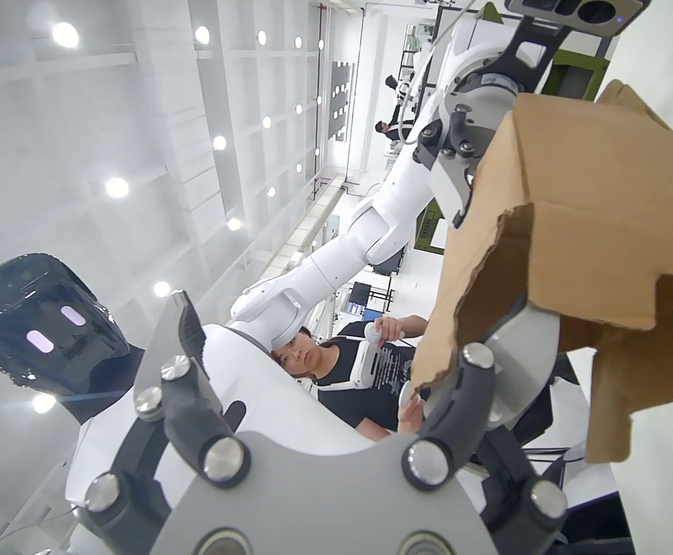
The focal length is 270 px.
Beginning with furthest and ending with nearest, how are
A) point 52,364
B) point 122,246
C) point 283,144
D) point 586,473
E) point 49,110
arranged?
point 283,144 > point 122,246 > point 49,110 > point 586,473 > point 52,364

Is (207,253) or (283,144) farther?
(283,144)

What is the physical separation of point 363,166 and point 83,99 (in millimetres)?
5203

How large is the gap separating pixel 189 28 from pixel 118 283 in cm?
384.4

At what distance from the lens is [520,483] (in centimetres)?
6.7

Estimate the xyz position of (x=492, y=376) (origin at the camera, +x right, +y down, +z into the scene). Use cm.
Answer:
(4.3, 2.8, 7.4)

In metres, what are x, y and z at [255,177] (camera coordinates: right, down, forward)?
(-1.680, -2.004, 5.428)

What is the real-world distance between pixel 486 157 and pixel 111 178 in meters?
4.67

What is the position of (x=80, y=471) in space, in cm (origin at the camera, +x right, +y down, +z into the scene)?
(-30.5, 23.1, 29.2)

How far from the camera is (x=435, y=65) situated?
1.26 m

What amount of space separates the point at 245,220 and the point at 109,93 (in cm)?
275.0

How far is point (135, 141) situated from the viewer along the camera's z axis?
3559mm

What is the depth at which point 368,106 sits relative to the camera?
237.19 inches

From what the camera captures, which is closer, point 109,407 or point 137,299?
point 109,407

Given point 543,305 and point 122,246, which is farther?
point 122,246

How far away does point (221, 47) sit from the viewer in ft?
13.20

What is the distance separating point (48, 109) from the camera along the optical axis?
2.65 meters

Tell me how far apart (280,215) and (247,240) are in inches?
42.10

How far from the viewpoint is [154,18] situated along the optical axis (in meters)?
3.18

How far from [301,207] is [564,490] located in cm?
685.0

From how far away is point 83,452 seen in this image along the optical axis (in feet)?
1.01

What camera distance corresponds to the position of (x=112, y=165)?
11.143 ft

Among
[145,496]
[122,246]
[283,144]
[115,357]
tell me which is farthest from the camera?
[283,144]
